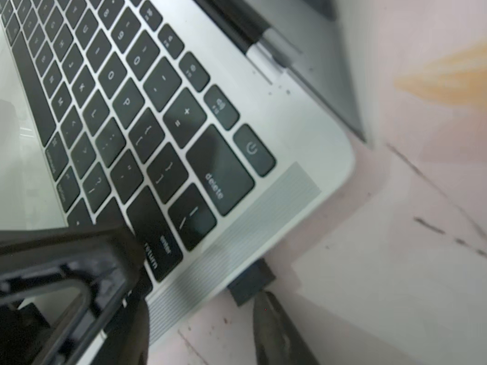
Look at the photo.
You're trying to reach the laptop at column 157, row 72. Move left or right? left
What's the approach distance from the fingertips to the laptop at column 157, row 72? 63 mm
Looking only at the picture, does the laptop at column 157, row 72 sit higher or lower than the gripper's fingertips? higher
